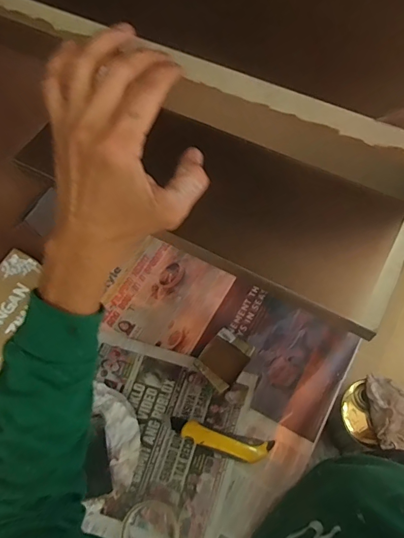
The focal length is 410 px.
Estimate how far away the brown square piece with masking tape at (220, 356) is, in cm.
72.0
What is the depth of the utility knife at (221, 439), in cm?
65.9
